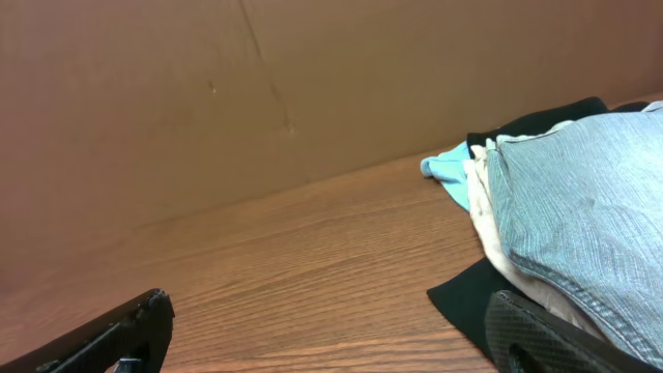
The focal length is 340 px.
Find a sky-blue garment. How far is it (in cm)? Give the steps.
Pixel: (442, 166)
Edge pixels: (423, 175), (465, 176)
Size in the image = sqrt((465 - 423)^2 + (176 - 175)^2) = 42 px
Physical size: about 6.5 cm
Distance from the camera = focal length * physical size / size in the image = 340 * 6.5 / 42 = 52.6 cm
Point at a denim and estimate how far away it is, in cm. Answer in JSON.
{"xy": [576, 176], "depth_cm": 31.0}
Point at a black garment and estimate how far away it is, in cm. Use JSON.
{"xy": [532, 124], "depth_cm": 49.3}
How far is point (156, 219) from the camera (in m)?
0.721
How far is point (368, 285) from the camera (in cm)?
36.2
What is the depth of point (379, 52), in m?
0.534
